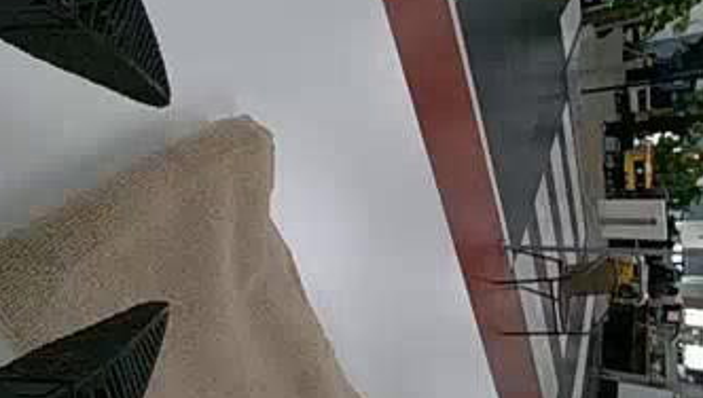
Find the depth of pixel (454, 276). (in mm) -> 654
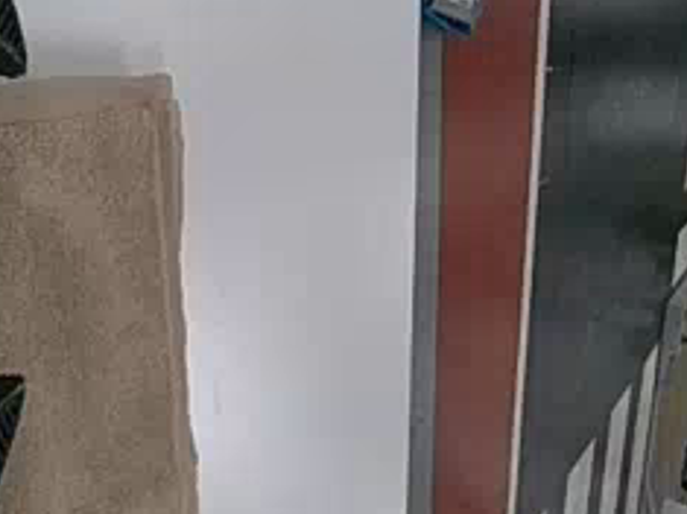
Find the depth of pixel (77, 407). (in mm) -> 280
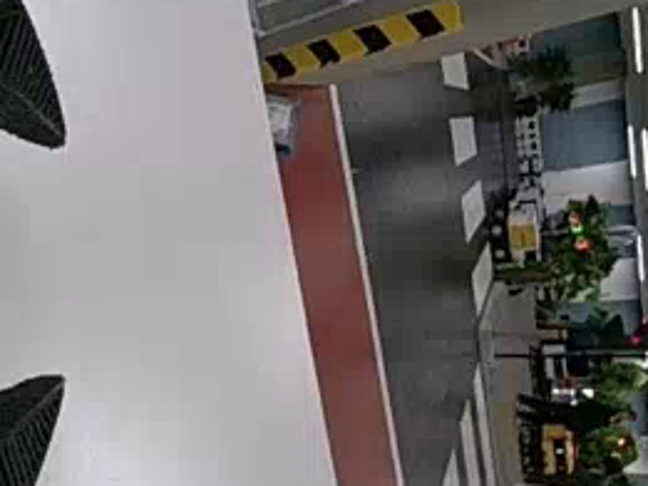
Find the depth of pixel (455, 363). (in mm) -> 5284
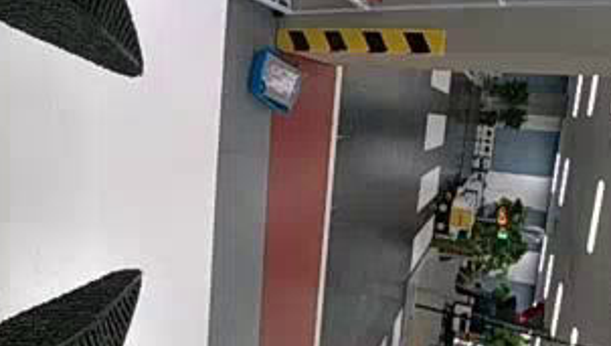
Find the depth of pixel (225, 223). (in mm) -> 1965
